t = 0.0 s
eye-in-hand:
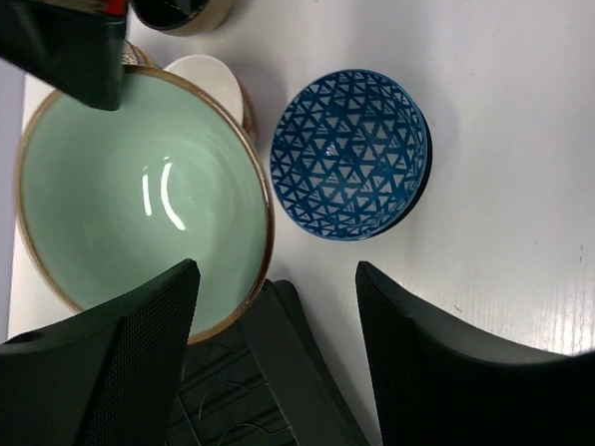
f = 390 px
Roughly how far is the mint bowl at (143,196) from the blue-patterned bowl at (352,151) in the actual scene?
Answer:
178 mm
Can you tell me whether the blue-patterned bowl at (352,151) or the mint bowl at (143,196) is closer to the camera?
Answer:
the mint bowl
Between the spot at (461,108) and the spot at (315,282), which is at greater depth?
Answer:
the spot at (315,282)
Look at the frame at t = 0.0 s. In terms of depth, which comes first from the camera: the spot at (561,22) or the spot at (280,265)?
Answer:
the spot at (561,22)
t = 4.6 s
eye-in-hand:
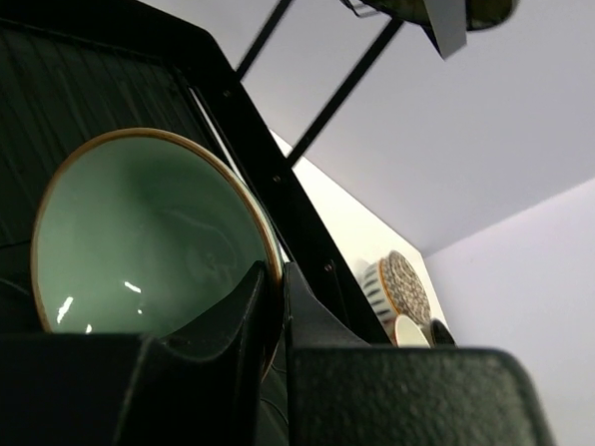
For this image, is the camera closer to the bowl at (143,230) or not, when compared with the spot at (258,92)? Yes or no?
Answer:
yes
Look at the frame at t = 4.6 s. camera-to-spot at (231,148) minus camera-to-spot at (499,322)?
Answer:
-479 mm
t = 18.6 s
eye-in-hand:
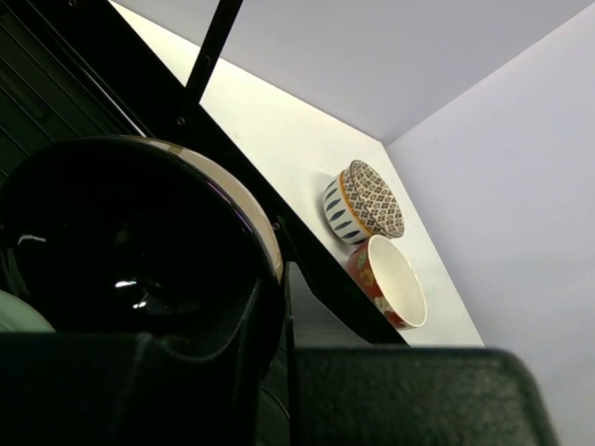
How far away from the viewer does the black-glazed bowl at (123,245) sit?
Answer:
164 mm
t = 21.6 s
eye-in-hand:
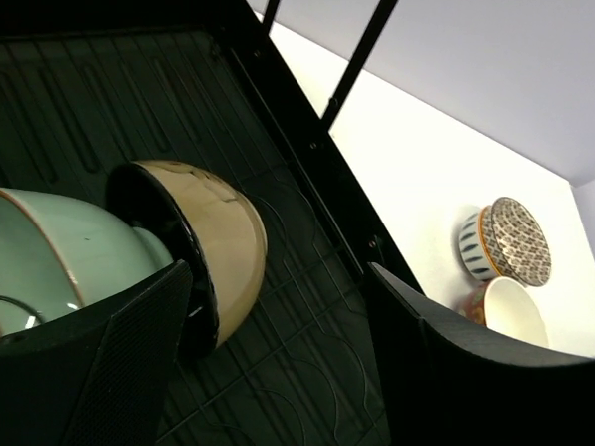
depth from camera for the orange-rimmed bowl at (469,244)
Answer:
493 mm
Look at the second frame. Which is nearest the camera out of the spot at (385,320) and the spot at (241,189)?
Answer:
the spot at (241,189)
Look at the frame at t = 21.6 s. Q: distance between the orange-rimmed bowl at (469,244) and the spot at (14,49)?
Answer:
499 mm
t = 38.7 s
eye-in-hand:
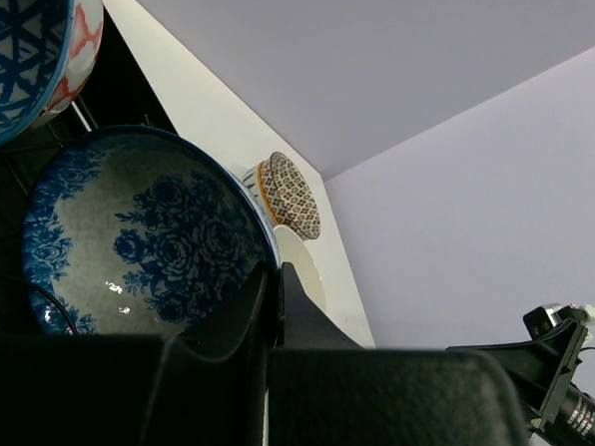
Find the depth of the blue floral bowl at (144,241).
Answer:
177 mm
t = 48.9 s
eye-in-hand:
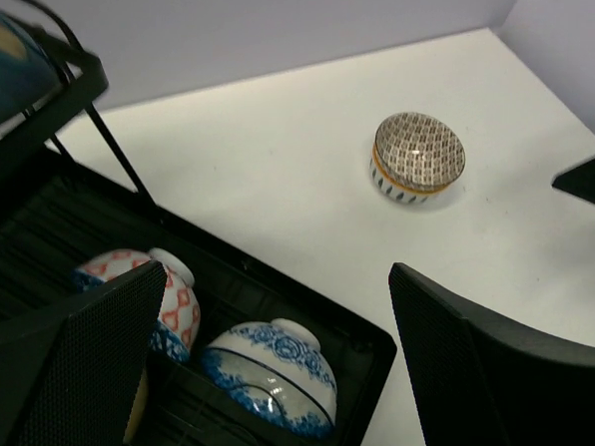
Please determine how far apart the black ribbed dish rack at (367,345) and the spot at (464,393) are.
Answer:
313 mm
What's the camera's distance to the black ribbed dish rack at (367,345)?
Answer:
386 mm
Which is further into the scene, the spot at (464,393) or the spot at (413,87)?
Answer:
the spot at (413,87)
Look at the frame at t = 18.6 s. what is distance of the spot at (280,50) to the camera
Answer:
564 mm
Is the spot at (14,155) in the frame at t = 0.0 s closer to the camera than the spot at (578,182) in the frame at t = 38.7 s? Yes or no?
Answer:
yes
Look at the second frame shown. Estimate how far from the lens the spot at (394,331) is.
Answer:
481 mm
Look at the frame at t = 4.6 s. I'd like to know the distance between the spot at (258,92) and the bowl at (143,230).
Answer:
449 mm
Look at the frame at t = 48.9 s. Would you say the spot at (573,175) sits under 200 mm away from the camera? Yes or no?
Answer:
no
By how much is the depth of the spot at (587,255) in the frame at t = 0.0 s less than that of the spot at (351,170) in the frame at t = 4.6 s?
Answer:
468 mm
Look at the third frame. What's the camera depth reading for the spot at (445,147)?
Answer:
877 mm
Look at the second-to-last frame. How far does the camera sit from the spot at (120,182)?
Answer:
163 mm
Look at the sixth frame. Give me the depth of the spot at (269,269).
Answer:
356 mm
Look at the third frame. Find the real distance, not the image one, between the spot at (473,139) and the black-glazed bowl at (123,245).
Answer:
838 mm
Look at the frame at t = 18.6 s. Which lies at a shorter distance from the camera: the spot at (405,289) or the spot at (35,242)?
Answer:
the spot at (35,242)
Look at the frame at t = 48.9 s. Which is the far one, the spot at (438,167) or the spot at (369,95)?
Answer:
the spot at (369,95)
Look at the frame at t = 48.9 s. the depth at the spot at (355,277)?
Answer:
472 mm
